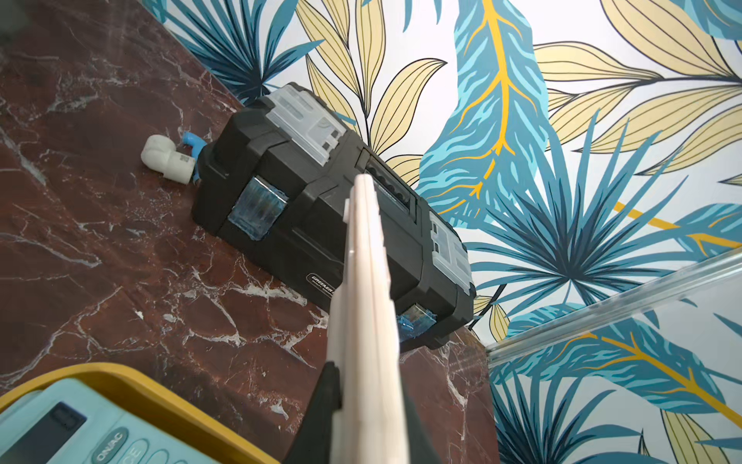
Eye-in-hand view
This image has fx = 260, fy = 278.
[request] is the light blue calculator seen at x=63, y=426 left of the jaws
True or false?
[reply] True
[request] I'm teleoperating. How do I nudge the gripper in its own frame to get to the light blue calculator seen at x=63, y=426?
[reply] Left by 0.177 m, down by 0.077 m, forward by 0.024 m
